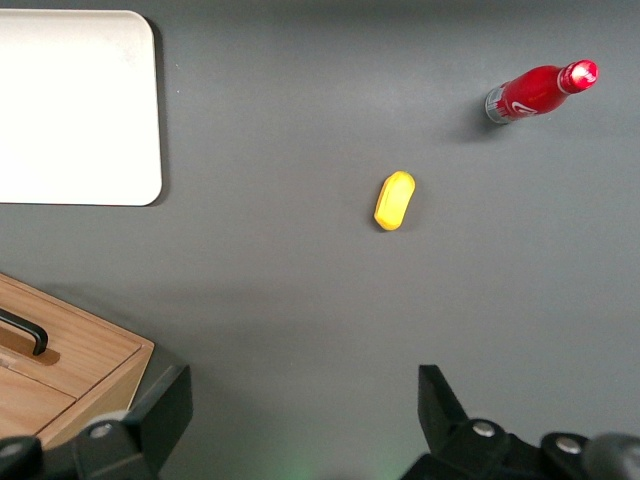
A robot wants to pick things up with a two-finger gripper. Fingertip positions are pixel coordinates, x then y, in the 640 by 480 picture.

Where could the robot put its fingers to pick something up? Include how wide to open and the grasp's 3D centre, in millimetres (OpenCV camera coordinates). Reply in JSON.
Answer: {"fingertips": [[542, 61], [583, 105]], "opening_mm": 63, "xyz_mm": [243, -160, 388]}

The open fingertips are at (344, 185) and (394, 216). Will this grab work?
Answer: No

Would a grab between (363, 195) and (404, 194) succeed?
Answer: No

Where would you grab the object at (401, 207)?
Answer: [[372, 192], [410, 206]]

